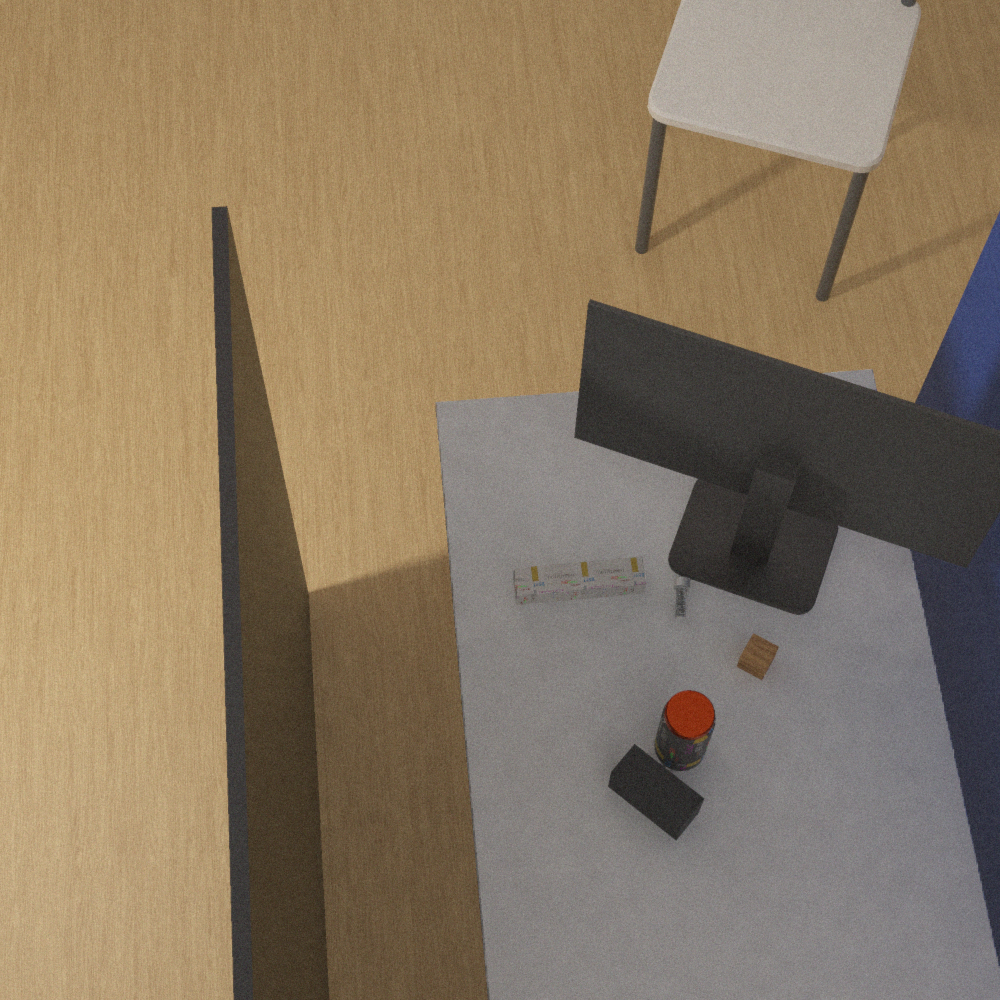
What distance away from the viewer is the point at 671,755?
2.440 metres

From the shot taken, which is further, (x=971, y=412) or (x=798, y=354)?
(x=798, y=354)

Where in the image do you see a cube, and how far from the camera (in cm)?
(757,656), 252.4 cm

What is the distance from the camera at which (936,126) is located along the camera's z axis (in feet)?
12.691

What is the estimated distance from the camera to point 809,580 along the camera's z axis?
2.610m

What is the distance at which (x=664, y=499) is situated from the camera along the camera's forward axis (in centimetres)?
267.5

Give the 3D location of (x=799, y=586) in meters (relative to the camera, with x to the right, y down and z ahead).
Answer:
(0.430, 0.124, 2.605)

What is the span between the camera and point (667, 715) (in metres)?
2.377

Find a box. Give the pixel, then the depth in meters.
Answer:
(655, 792), 2.407 meters

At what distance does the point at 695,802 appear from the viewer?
7.880ft

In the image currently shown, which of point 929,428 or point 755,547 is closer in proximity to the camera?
point 929,428

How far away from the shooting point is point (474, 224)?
374.3 centimetres

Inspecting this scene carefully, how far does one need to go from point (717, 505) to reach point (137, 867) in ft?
4.050

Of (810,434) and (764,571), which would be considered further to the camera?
(764,571)

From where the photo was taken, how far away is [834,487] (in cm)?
240.7

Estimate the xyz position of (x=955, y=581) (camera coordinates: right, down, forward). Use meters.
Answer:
(0.696, 0.125, 2.771)

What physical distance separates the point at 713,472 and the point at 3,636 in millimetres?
1496

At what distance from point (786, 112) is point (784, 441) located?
1.155m

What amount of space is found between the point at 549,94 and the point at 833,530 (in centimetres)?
159.4
